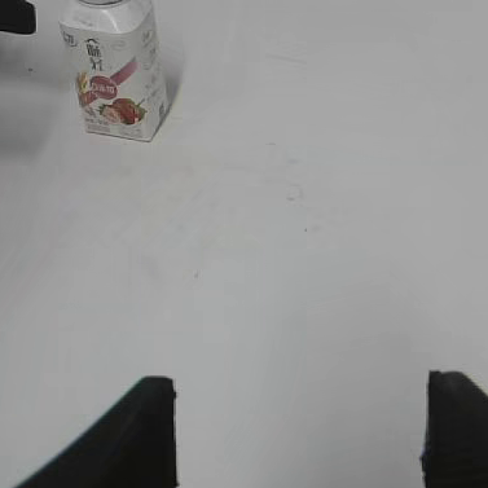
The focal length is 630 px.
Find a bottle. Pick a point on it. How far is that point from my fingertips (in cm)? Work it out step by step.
Where the fingertips would meet: pixel (303, 420), depth ≈ 12.1 cm
Bottle: pixel (109, 35), depth ≈ 42.1 cm
Ahead = object depth - fingertip depth = 42.1 - 12.1 = 30.0 cm
Right of the fingertips ≈ -13.1 cm
Down from the fingertips ≈ -19.1 cm
Straight-line distance = √(ahead² + right² + down²) = √(30.0² + (-13.1)² + (-19.1)²) = 37.9 cm
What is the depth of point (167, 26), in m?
0.601
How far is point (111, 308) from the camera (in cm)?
41.2
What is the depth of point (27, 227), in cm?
45.0
